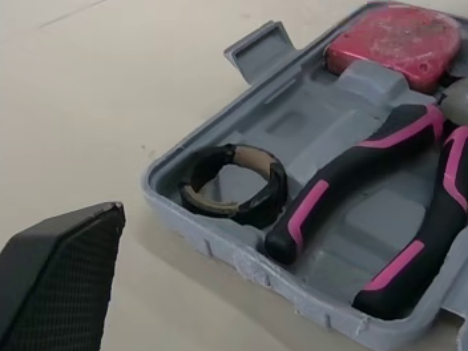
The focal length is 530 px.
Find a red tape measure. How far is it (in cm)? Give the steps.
Pixel: (394, 36)
Opposite edges: (342, 32), (454, 57)
Apparent size = √((454 - 342)² + (57 - 32)²) = 115 px
Real size ≈ 6.0 cm
Depth = focal length · real size / apparent size = 530 · 6.0 / 115 = 27.7 cm
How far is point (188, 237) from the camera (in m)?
0.196
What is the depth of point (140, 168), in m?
0.230
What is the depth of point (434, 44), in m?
0.272
